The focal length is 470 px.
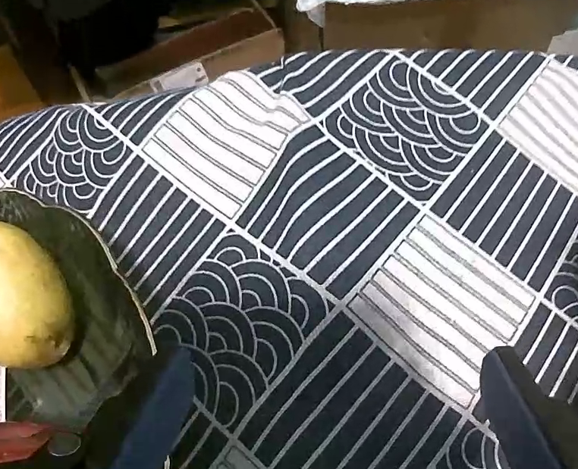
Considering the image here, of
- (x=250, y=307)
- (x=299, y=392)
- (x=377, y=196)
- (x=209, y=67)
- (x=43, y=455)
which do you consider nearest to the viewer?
(x=43, y=455)

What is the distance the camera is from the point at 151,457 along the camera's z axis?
0.084 metres

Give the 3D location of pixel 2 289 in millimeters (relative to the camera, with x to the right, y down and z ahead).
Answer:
(-128, 25, 178)

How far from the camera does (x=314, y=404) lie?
0.573ft

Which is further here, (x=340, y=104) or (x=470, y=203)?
(x=340, y=104)

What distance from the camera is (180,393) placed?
103mm

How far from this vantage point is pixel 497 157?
0.238 metres

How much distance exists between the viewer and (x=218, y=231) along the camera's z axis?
0.743ft

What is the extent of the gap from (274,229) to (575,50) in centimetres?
91.6

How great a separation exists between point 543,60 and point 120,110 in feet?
0.863

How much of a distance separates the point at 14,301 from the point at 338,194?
16.0 cm

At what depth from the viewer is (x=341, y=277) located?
0.197m

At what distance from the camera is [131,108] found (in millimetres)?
254

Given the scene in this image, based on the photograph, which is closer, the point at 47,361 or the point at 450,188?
the point at 47,361

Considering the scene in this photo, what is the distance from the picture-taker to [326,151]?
233 mm

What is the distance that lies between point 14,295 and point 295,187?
142 mm

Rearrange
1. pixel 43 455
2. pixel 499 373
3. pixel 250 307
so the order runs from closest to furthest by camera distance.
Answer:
pixel 43 455 < pixel 499 373 < pixel 250 307

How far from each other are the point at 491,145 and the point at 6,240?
0.843 ft

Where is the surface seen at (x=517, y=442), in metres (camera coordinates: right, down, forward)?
(0.047, 0.044, 0.083)

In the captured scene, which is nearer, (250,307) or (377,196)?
(250,307)

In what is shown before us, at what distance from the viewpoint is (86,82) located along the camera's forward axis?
0.767 metres

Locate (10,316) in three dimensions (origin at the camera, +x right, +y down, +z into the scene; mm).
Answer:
(-124, 36, 178)

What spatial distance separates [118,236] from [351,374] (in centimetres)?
14.0
